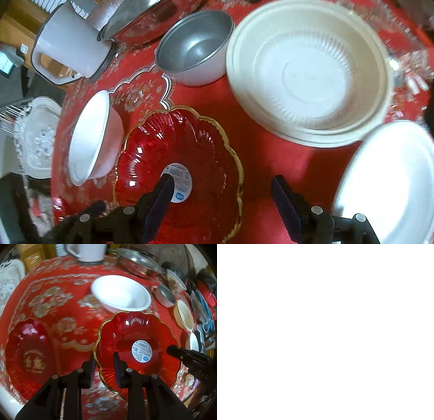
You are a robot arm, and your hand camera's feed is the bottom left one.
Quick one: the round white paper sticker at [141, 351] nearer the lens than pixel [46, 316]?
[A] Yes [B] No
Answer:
A
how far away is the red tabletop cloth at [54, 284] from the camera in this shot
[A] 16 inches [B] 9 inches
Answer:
B
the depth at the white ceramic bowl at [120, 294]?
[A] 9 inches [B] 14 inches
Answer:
A
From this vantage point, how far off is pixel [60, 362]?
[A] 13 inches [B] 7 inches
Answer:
B
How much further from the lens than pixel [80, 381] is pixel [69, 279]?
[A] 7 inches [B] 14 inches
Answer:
A
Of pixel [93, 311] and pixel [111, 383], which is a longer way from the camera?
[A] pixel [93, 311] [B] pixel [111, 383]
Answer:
A
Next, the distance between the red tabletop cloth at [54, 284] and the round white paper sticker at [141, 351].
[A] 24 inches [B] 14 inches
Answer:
B
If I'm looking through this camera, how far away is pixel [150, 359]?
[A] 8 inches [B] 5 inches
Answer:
B
